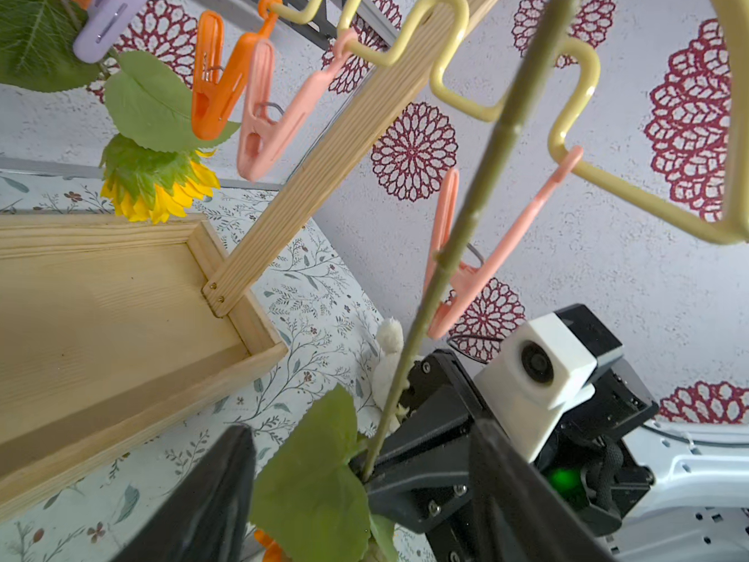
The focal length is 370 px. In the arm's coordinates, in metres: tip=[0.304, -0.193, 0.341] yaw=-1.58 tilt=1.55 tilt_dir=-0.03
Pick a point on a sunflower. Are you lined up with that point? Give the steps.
Sunflower: at (163, 189)
Going straight down, the gripper lands: below the image
Gap right in the image ≈ -0.106 m
Gap up in the image ≈ 0.200 m
Image right, in the arm's axes = (cos(yaw), sin(yaw)) = (cos(-1.58), sin(-1.58)) = (-0.009, -1.000)
Image up, in the arm's axes = (-sin(yaw), cos(yaw)) = (1.000, -0.009)
Move = gap right × image right + gap up × image up = -0.106 × (-0.009, -1.000) + 0.200 × (1.000, -0.009) = (0.201, 0.104) m
Target = tip + move = (0.304, -0.193) + (0.201, 0.104) = (0.505, -0.089) m
Distance to move = √(0.201² + 0.104²) = 0.226 m
Lined up (within 0.02 m)? 0.226 ≥ 0.02, so no
